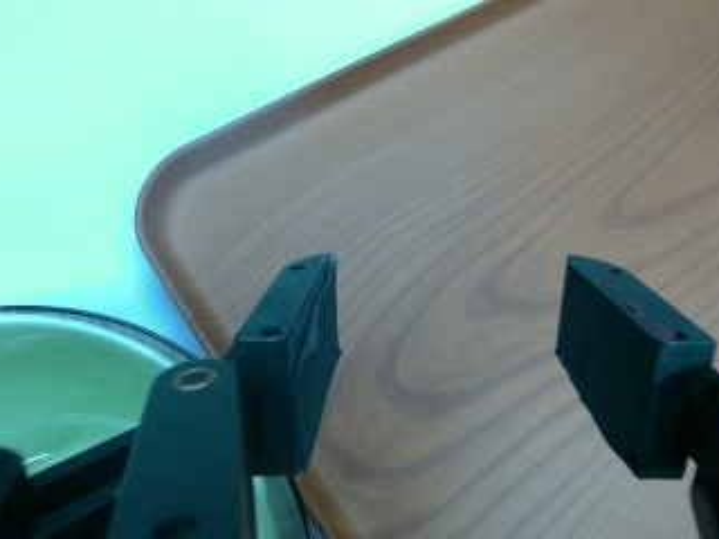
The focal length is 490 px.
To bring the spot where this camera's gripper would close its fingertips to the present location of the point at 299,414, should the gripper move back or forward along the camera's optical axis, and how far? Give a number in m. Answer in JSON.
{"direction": "back", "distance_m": 0.033}

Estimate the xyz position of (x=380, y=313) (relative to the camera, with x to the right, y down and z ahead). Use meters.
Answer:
(0.009, 0.017, 0.187)

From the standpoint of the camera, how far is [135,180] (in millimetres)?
204

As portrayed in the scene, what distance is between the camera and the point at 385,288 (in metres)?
0.191

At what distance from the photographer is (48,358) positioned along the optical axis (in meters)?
0.157

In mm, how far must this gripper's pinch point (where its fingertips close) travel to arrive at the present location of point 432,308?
78

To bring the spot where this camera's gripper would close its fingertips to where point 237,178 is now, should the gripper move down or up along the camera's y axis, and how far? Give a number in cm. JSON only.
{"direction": "up", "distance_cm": 4.4}

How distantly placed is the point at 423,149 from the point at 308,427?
158mm

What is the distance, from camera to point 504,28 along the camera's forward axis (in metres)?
0.242

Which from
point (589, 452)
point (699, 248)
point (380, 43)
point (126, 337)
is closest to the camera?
point (126, 337)

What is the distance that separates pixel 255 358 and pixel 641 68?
256mm

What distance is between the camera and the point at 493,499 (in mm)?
165

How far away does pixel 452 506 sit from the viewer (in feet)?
0.538

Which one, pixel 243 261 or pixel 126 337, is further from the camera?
pixel 243 261

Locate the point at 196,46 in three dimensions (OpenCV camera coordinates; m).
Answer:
(-0.074, -0.102, 0.228)

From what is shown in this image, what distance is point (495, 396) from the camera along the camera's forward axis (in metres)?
0.178

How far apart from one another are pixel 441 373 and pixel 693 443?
113 millimetres

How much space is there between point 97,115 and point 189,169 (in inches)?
1.97

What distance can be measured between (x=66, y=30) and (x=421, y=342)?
0.209 metres

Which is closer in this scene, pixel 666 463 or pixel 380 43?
pixel 666 463

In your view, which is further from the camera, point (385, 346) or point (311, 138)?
point (311, 138)

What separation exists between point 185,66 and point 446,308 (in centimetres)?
15.8

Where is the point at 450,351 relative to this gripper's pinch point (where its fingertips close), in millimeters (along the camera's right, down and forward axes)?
(15, 25, 72)

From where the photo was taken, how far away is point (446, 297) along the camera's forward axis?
19.0cm

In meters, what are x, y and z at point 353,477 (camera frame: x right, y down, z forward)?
(-0.001, 0.071, 0.167)

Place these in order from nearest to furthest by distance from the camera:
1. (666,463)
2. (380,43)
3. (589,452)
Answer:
(666,463) < (589,452) < (380,43)

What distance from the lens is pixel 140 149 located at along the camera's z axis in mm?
208
